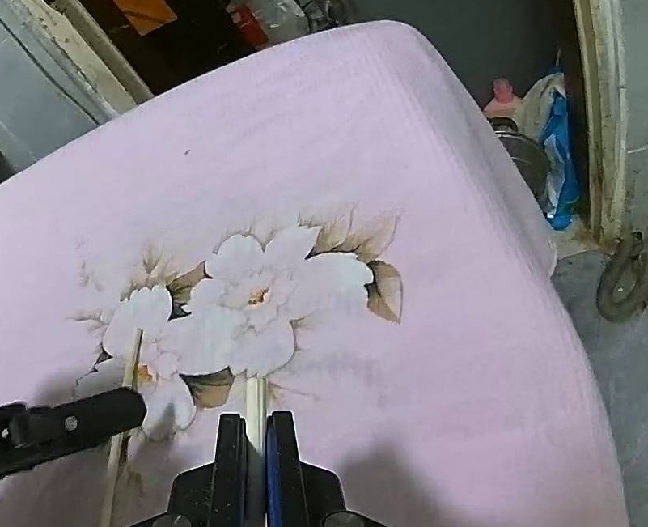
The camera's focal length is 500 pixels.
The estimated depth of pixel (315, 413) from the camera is 18.4 centimeters.
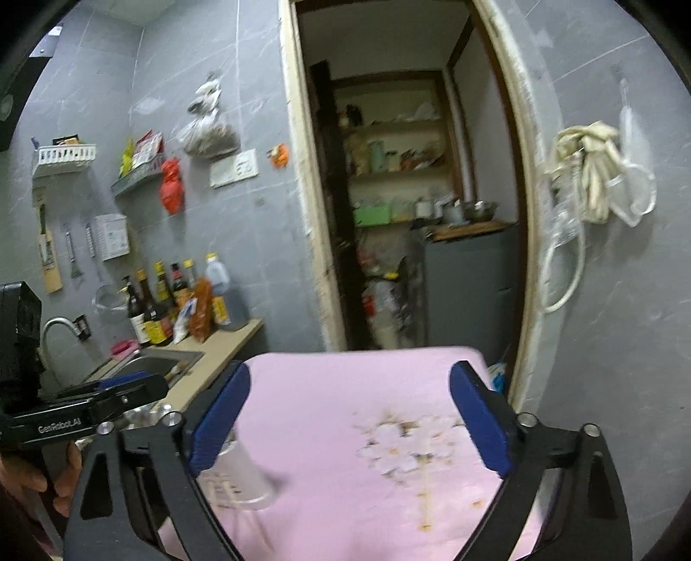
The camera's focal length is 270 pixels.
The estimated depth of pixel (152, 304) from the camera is 71.2 centimeters.
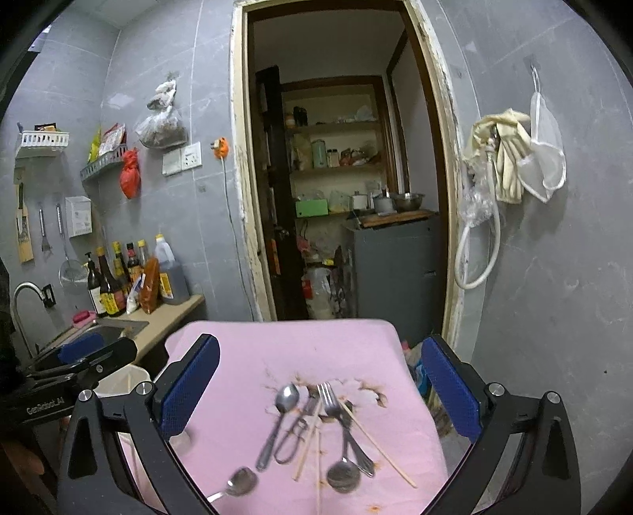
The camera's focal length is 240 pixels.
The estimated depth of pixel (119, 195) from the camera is 73.4 centimeters.
